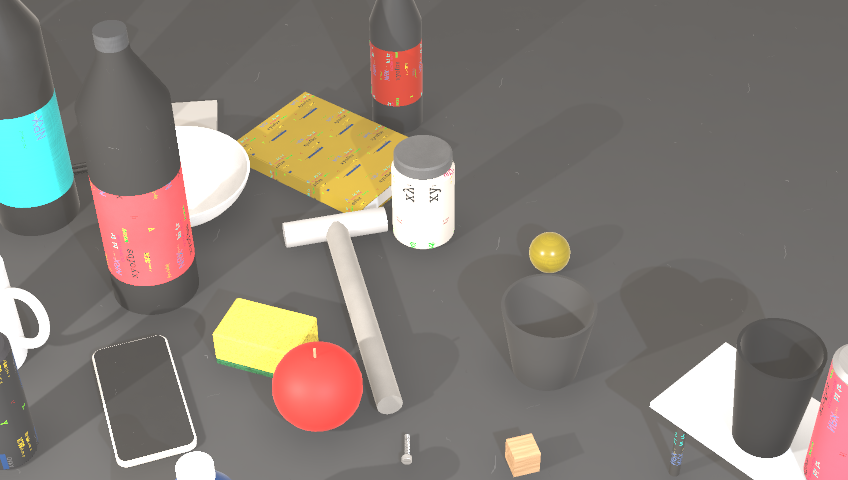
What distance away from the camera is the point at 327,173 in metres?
1.53

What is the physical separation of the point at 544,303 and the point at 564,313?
0.85 inches

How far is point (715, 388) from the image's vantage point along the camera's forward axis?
3.919ft

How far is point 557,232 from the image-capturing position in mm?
1476

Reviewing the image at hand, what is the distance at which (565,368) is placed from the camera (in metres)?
1.28

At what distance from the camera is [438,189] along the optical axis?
1.40m

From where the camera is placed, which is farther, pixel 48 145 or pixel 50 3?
pixel 50 3

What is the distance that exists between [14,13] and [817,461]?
0.85 meters

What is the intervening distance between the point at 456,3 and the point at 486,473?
0.81 m

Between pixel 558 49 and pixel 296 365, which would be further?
pixel 558 49

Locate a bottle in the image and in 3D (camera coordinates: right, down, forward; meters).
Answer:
(136, 177), at (-0.267, -0.058, 1.269)

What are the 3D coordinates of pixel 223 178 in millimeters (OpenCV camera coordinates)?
(-225, -69, 1533)

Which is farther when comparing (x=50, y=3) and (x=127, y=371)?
(x=50, y=3)

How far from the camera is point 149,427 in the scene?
1.26 m

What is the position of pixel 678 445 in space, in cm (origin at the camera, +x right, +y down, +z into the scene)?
(22.3, 18.0, 119.4)

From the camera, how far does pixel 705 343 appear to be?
1347mm

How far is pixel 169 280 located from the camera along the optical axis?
4.469 ft

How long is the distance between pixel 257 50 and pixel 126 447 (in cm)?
67.1

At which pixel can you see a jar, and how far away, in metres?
[423,192], 1.398 metres
